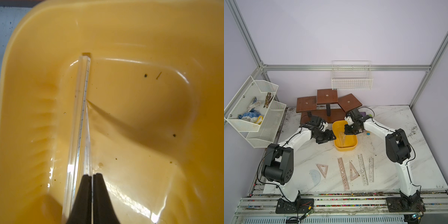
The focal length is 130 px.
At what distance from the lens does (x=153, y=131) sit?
12.4cm

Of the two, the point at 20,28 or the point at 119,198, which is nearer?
the point at 20,28

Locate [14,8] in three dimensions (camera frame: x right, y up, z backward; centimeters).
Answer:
(-14.4, 14.3, -16.1)

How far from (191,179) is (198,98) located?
64 mm

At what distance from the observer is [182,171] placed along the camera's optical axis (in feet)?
0.394

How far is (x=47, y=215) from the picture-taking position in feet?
0.523

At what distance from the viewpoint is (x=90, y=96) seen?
0.136 meters

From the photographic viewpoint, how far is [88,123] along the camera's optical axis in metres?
0.139

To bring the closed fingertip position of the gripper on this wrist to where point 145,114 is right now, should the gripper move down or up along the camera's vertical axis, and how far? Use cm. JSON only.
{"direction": "up", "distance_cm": 4.7}

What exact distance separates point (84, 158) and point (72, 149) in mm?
17

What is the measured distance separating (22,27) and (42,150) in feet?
0.399

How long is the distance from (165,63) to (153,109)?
0.124 feet

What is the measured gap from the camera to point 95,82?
0.133 metres

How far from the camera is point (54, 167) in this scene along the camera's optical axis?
6.14 inches

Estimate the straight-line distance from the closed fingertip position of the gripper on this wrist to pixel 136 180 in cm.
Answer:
5.5

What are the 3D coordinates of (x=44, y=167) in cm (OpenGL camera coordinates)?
(-8.8, -6.7, -15.0)

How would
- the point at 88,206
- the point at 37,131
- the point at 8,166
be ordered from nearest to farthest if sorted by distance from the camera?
the point at 88,206, the point at 8,166, the point at 37,131

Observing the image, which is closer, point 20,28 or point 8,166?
point 20,28

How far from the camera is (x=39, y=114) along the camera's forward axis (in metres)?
0.127

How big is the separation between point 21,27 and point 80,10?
0.047 meters

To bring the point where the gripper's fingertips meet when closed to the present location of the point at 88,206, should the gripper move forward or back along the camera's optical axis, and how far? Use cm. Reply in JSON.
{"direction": "back", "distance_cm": 3.0}

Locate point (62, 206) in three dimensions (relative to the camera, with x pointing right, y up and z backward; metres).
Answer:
(-0.065, -0.115, -0.157)

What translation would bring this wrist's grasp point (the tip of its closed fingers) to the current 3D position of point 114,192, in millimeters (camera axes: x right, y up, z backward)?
(17, -31, -43)

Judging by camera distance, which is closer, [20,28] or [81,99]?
[20,28]

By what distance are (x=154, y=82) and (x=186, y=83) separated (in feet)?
0.076

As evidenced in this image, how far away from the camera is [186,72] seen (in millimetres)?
112

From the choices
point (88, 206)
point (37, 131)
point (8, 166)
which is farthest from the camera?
point (37, 131)
